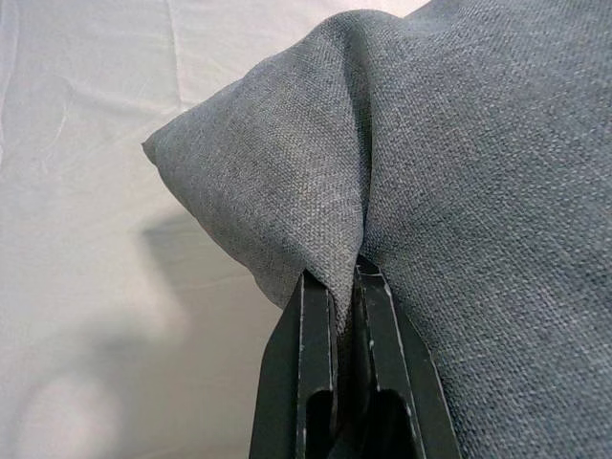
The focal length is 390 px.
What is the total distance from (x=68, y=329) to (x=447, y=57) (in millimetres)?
367

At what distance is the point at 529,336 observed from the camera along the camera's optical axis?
0.073 metres

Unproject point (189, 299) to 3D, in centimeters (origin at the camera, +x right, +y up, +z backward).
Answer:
(-10.6, -6.5, -34.9)

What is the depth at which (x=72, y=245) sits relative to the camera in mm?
376

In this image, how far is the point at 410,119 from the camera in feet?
0.322

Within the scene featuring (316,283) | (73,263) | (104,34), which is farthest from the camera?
(104,34)

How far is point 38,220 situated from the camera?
390 millimetres

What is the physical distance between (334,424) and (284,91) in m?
0.094

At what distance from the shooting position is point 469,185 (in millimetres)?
87

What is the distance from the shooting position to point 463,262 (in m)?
0.084

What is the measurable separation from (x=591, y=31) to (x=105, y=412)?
0.373m

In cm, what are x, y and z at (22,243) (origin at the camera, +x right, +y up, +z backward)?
(-27.8, -1.6, -37.8)

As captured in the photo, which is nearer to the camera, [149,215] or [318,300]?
[318,300]

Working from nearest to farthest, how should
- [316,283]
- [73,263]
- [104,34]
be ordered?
[316,283] < [73,263] < [104,34]

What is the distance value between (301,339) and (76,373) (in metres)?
0.331

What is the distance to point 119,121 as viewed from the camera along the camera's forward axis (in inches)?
17.79

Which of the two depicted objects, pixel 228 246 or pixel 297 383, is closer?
pixel 297 383

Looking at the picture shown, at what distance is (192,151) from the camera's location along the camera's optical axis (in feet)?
0.474

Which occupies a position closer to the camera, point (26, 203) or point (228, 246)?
point (228, 246)

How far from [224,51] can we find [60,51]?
0.217m

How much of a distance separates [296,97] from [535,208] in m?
0.072

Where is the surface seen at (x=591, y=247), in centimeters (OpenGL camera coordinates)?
(5.3, -0.4, -7.3)

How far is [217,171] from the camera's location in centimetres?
12.7
